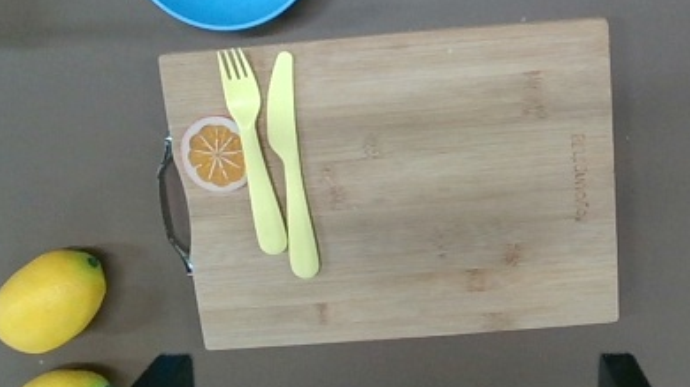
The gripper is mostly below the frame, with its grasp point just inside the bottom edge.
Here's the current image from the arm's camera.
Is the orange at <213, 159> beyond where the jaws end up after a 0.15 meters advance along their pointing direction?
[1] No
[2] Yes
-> 2
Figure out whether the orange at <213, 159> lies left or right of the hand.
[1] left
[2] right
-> 1
